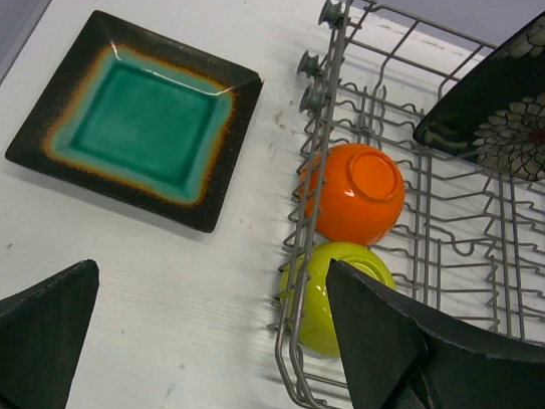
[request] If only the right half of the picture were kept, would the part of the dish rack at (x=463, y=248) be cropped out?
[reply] No
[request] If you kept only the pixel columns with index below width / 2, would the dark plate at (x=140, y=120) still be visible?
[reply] Yes
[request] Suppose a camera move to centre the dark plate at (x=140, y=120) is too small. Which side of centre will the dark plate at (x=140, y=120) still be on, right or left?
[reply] Left
